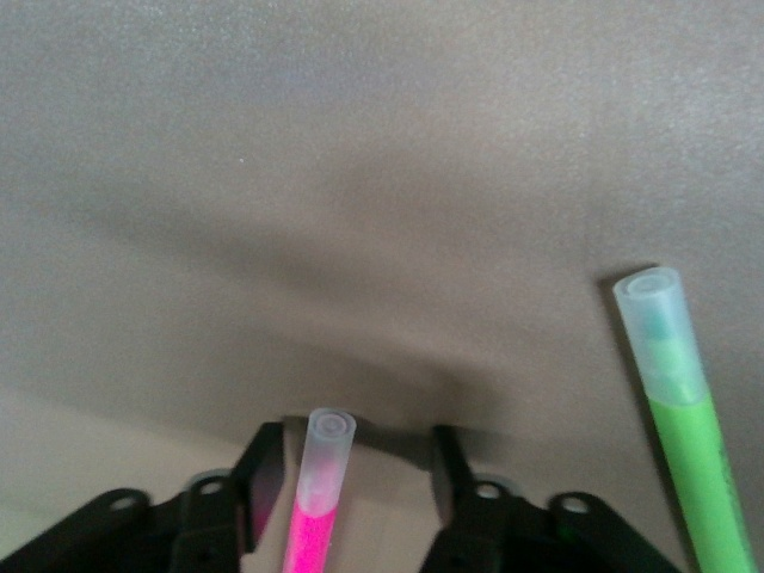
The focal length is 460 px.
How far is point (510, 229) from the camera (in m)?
0.122
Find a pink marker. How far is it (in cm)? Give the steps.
Position in the image: (330, 426)
Edge pixels: (297, 489), (337, 496)
Span in the image = sqrt((337 - 297)^2 + (496 - 489)^2) = 41 px
Actual span: about 1.4 cm
Depth = focal length * actual span / span in the image = 460 * 1.4 / 41 = 15.7 cm
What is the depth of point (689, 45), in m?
0.100
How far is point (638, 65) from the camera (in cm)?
10.3
